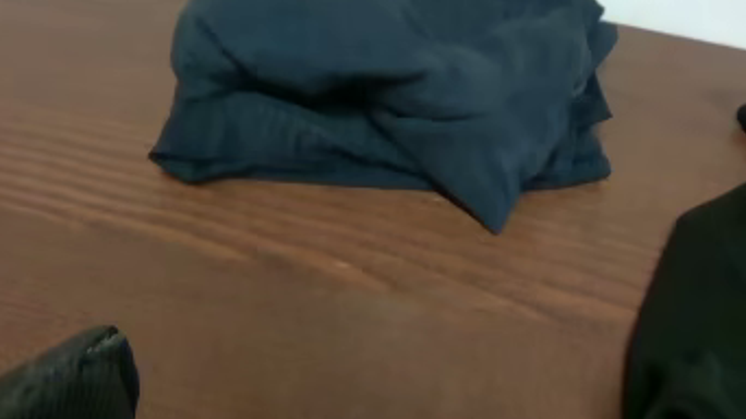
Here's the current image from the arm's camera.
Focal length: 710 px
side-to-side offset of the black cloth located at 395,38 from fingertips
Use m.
Left by 0.037 metres.
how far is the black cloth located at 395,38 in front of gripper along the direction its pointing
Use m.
0.256 metres.
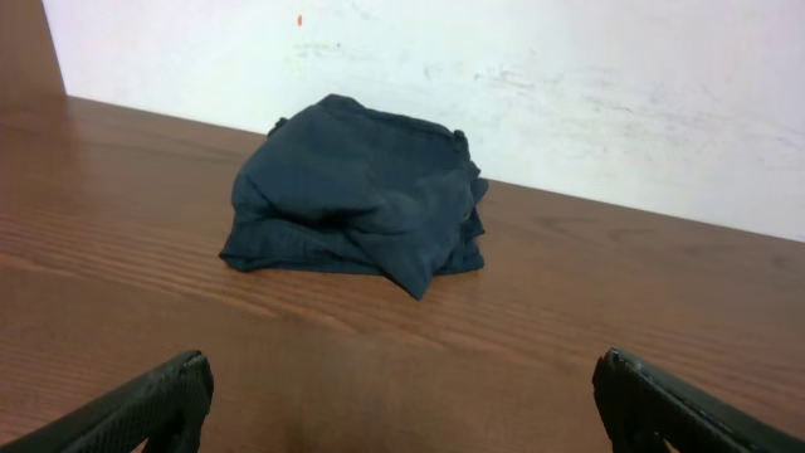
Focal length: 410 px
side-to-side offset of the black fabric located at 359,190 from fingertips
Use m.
Left by 0.039 metres.
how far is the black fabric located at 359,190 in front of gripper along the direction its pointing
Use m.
0.253 metres.
